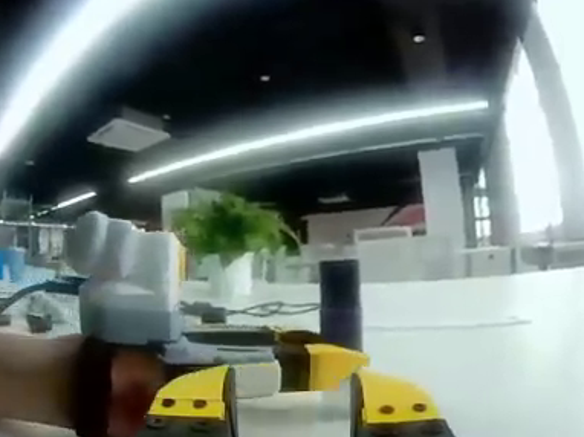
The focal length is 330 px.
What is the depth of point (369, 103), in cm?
360.4
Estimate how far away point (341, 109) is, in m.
3.71
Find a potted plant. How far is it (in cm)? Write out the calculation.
Pixel: (223, 229)
Endpoints: (204, 257), (278, 214)
Size in pixels = √((278 - 204)² + (257 - 214)²) = 86 px
True size ≈ 25.4 cm
Distance = focal length · true size / size in pixels = 330 · 25.4 / 86 = 97.5 cm
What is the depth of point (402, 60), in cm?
282.2
